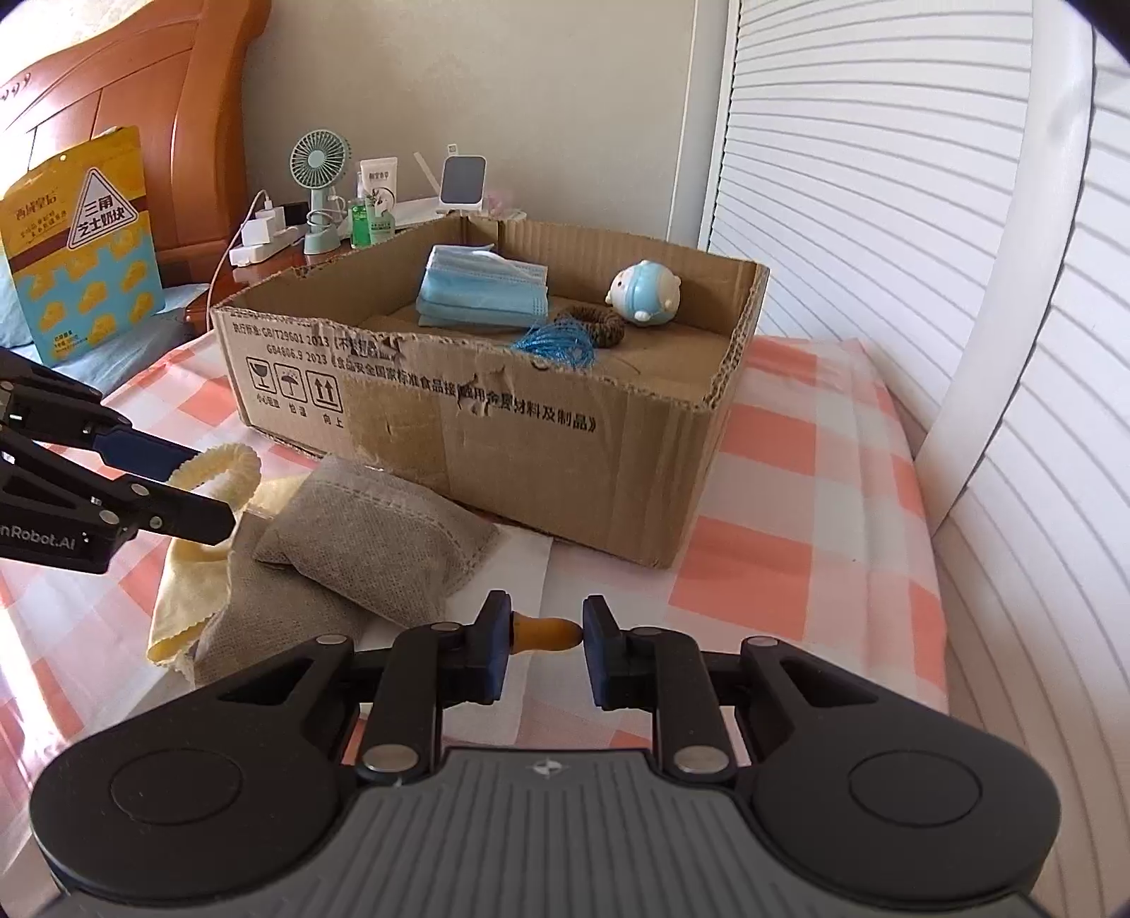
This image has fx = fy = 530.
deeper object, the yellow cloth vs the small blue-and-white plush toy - The small blue-and-white plush toy
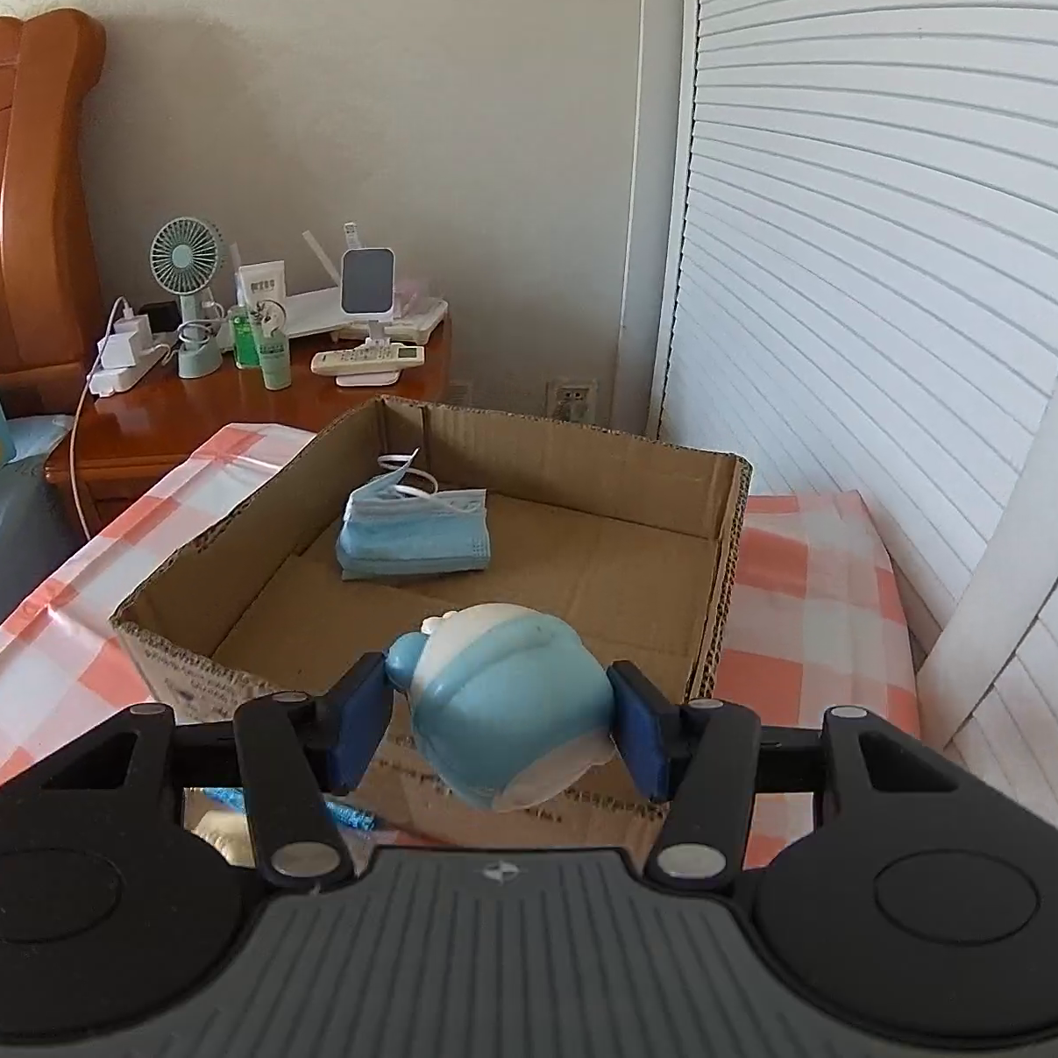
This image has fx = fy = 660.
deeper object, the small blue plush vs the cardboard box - The cardboard box
